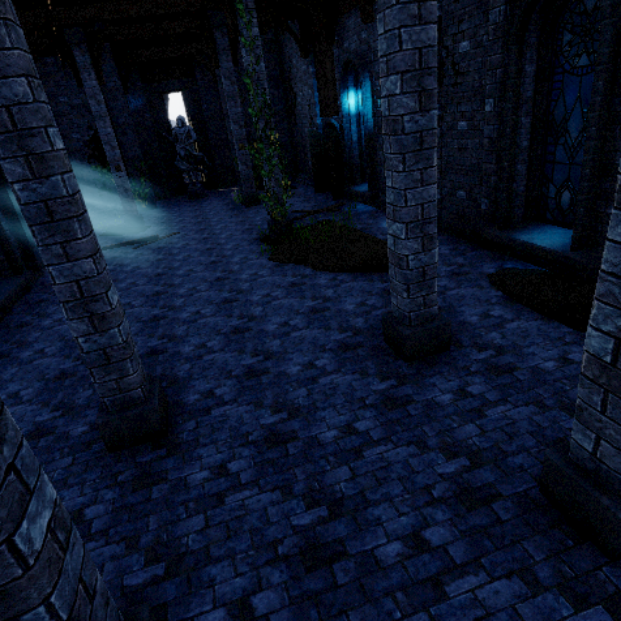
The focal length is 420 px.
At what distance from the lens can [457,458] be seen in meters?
4.28

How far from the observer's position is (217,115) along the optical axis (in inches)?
909

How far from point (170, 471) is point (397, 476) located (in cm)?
246

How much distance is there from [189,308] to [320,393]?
4.32 m

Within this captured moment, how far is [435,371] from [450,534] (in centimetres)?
240

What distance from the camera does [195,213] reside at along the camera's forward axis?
18.5 meters

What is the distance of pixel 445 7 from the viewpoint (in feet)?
29.2

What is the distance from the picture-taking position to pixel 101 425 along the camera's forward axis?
15.7 ft

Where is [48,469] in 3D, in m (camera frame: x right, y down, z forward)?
(-3.12, 1.89, 4.86)

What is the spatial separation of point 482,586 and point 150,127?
24.7 m

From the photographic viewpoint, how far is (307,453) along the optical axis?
4587mm

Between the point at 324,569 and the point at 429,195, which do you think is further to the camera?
the point at 429,195

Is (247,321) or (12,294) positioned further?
(12,294)

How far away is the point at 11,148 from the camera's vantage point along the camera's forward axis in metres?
3.62

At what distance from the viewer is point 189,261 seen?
11.8 m

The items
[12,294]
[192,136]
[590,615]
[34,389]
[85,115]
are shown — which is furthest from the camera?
[192,136]

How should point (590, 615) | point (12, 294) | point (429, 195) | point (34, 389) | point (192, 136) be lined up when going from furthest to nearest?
point (192, 136) → point (12, 294) → point (34, 389) → point (429, 195) → point (590, 615)

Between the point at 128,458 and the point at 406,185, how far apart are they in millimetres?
4605

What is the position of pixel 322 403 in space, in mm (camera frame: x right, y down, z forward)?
(145, 1188, 5325)

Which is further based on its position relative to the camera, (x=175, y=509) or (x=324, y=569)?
(x=175, y=509)

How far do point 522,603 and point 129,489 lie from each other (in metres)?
3.72

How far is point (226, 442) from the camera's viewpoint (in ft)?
16.1

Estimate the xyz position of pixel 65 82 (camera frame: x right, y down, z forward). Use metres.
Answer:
(-10.99, -10.20, 18.31)
